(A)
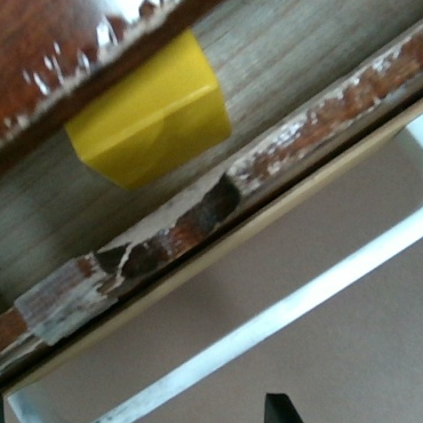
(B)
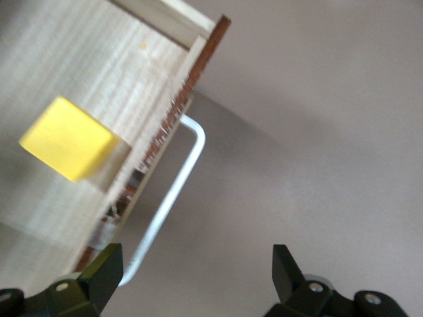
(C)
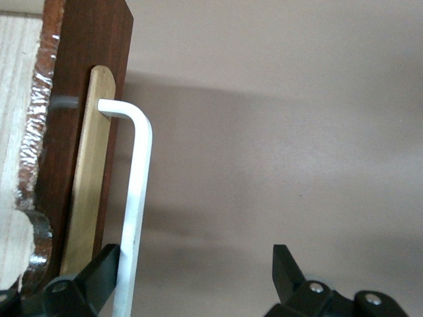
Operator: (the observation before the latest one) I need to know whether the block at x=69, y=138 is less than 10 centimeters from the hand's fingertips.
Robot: Nope.
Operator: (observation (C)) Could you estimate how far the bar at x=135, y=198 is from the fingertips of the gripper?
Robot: 5.7 centimeters.
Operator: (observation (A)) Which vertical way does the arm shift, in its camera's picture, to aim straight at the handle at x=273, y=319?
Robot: Up.
